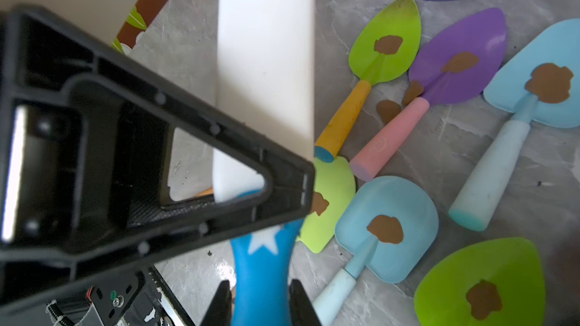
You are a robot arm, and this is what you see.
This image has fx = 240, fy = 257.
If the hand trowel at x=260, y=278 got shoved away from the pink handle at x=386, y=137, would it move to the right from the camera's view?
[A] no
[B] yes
A

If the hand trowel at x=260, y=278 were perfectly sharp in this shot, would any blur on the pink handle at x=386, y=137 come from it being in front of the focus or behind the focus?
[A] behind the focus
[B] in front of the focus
A

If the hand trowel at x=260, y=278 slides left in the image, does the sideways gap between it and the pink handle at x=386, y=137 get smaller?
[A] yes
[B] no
B

